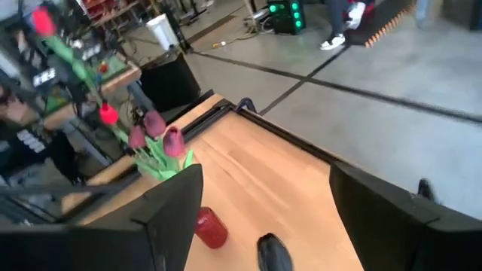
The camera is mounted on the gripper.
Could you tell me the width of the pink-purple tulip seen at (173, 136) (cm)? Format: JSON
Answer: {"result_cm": 2.9}
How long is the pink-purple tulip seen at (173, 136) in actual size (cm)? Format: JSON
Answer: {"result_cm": 4.5}
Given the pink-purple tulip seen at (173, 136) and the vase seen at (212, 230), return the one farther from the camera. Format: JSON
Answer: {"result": "vase"}
